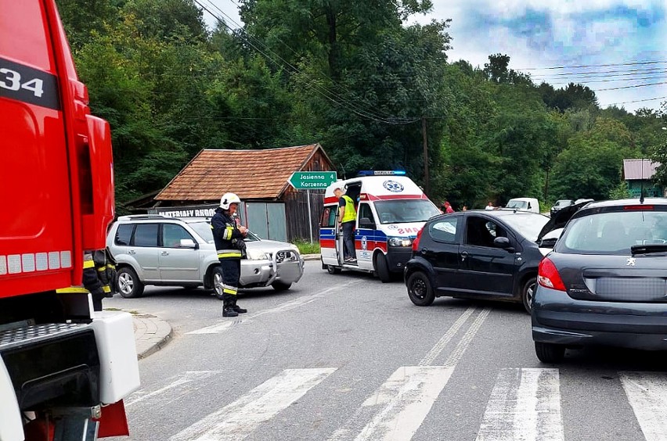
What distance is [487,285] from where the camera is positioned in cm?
1071

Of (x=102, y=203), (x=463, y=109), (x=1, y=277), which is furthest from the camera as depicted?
(x=463, y=109)

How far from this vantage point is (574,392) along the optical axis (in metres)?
6.15

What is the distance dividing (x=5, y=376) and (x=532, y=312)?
210 inches

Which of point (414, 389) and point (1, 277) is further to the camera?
point (414, 389)

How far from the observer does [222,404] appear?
20.7ft

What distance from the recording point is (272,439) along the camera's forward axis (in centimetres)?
519

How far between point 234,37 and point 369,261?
3826 cm

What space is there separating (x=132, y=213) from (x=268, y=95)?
1455 cm

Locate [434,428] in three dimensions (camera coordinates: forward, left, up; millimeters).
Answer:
(5277, -750, -1538)

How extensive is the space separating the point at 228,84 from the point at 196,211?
2189 cm

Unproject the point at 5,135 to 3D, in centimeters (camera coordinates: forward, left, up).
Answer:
(284, 130, 34)

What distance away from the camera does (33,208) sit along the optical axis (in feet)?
9.75

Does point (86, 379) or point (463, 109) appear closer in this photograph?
point (86, 379)

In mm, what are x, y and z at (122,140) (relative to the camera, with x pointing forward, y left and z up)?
(36781, 10880, 4138)

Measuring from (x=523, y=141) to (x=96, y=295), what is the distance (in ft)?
207

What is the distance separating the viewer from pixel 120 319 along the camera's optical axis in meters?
3.46

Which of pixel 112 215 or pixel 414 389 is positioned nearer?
pixel 112 215

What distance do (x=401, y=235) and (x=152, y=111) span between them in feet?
106

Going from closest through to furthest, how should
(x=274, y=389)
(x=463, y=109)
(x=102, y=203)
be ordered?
(x=102, y=203) → (x=274, y=389) → (x=463, y=109)

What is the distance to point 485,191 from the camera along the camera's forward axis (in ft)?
194

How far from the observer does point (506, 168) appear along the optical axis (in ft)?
217

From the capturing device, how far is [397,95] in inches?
1737
